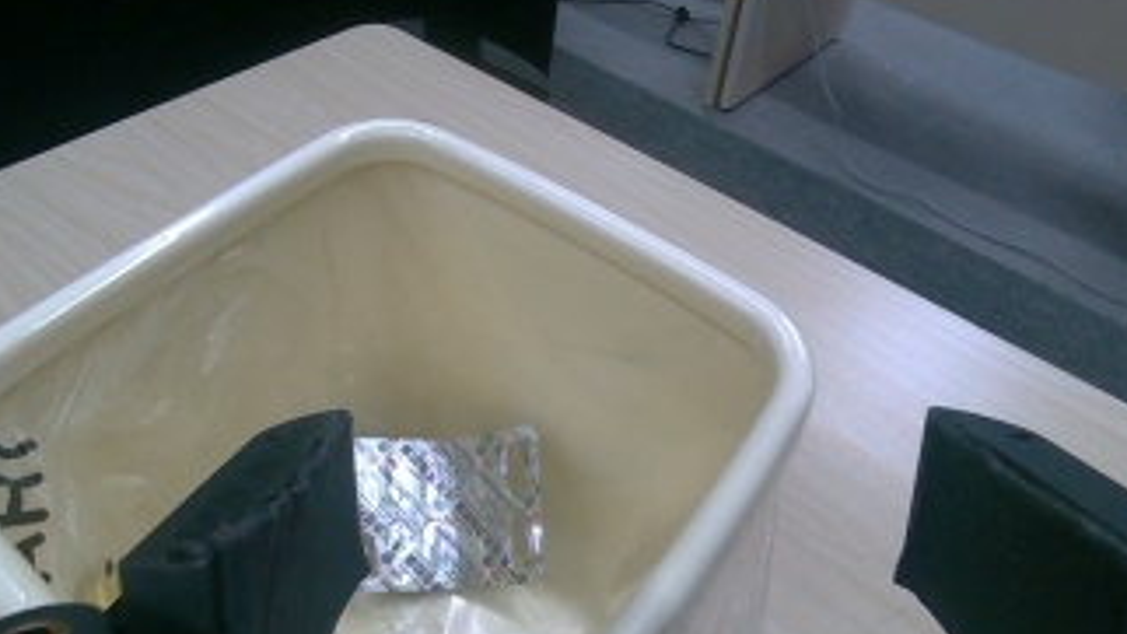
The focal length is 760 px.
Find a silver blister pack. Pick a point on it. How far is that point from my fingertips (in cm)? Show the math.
Where the fingertips would meet: pixel (622, 439), depth ≈ 11.2 cm
Silver blister pack: pixel (446, 509), depth ≈ 29.1 cm
Forward = object depth - fingertip depth = 29.1 - 11.2 = 17.9 cm
Right of the fingertips ≈ -5.3 cm
Down from the fingertips ≈ 3.7 cm
Distance = √(forward² + right² + down²) = √(17.9² + (-5.3)² + 3.7²) = 19.0 cm
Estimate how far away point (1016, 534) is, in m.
0.08
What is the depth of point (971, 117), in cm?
173.7
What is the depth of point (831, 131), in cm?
166.5
